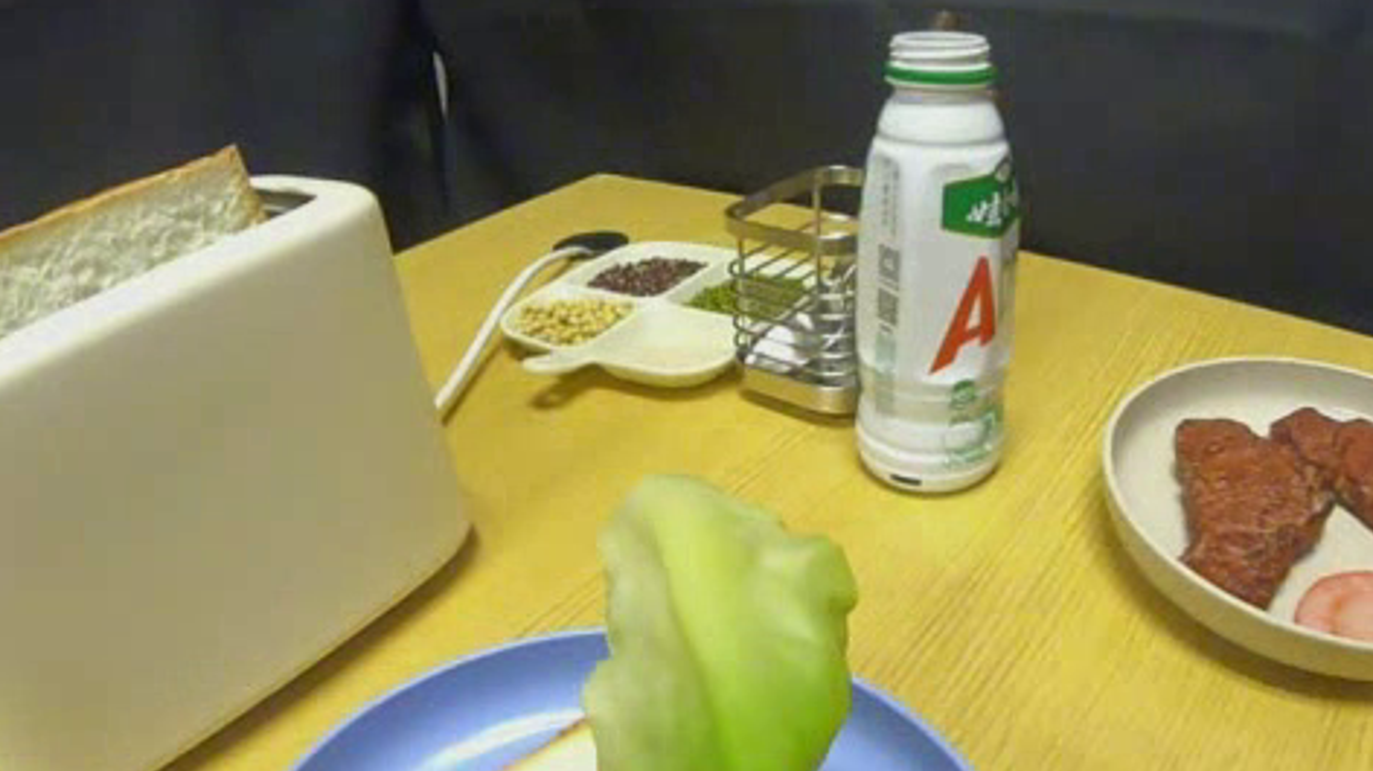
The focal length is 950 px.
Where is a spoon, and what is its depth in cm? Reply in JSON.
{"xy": [487, 333], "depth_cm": 53.0}
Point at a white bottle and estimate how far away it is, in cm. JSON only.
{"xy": [935, 283], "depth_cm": 34.4}
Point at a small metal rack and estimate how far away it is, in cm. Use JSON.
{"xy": [798, 289], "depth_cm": 45.4}
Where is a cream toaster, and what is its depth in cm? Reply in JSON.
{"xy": [141, 507], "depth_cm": 24.5}
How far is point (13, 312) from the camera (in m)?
0.221
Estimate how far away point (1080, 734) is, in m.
0.282
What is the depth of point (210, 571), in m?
0.273
